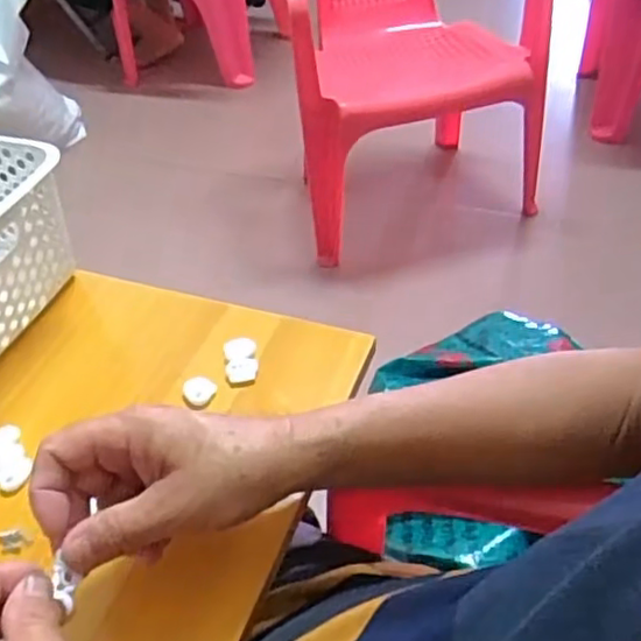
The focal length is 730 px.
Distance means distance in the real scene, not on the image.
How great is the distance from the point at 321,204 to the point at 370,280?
18.4 centimetres

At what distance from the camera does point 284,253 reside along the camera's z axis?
1.49 meters

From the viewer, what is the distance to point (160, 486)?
37.1 centimetres

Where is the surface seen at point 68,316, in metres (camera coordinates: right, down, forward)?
(-0.202, -0.004, 0.595)

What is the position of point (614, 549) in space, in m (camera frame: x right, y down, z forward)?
(0.100, 0.077, 0.254)

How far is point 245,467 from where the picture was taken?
1.237 ft

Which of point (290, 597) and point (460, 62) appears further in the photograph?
point (460, 62)

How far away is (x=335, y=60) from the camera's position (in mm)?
1310

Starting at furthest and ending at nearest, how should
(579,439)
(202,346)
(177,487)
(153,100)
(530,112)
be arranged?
1. (153,100)
2. (530,112)
3. (202,346)
4. (579,439)
5. (177,487)

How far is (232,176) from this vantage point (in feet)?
5.14

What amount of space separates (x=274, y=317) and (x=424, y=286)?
84.7 cm

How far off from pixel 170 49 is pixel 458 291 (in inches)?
50.10

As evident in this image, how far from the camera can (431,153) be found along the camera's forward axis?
1578 mm

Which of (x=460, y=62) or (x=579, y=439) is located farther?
(x=460, y=62)

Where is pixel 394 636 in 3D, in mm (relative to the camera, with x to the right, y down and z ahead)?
(30, 126, 305)

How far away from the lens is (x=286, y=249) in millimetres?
1493

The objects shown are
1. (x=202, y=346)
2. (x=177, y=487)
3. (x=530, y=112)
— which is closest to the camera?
(x=177, y=487)

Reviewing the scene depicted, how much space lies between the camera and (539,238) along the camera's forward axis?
1.36m

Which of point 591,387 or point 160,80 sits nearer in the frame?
point 591,387

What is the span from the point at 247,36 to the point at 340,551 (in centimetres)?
194.0

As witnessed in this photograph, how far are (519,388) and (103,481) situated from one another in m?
0.23

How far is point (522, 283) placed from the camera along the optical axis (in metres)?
1.35

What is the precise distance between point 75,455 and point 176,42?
1.97 metres
